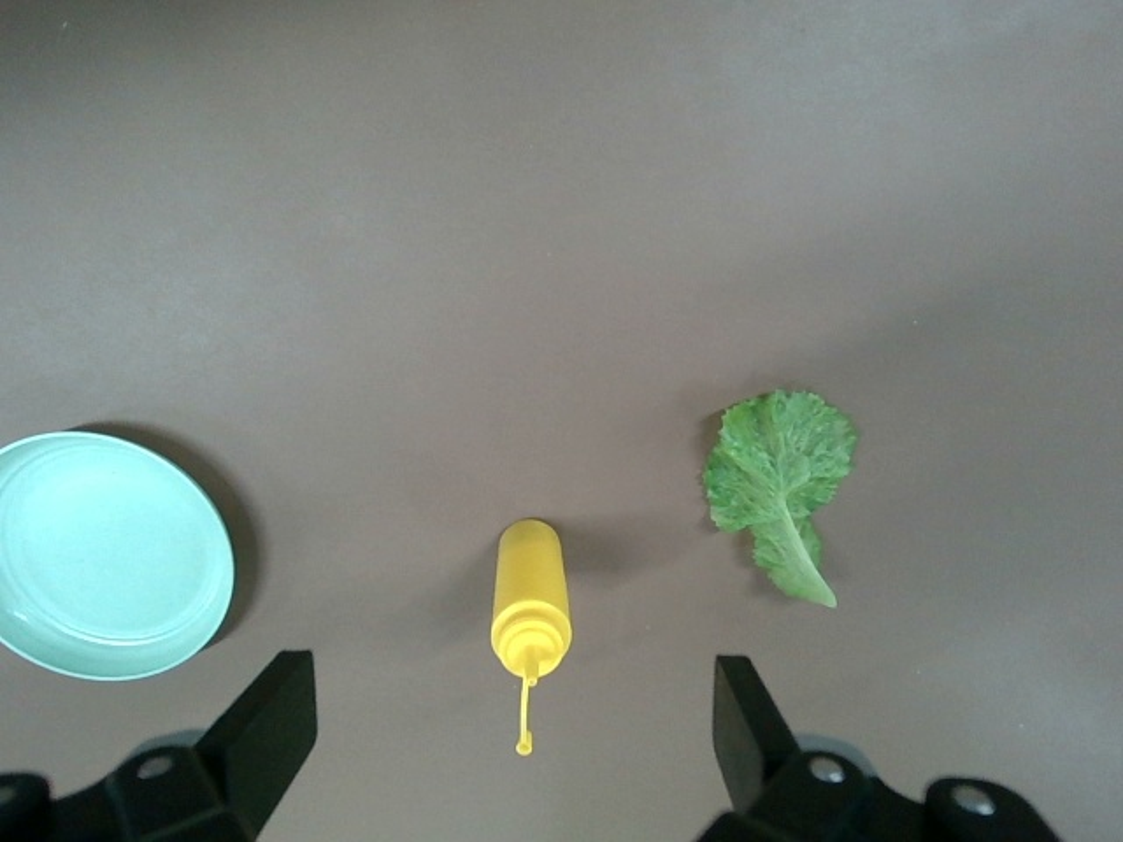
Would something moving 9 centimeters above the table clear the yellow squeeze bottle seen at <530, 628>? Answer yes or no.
No
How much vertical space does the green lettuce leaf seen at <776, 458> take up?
Roughly 3.6 centimeters
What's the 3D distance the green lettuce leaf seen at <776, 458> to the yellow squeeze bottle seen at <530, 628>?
Roughly 23.0 centimeters
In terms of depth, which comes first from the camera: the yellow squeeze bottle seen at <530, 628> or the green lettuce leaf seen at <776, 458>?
The yellow squeeze bottle
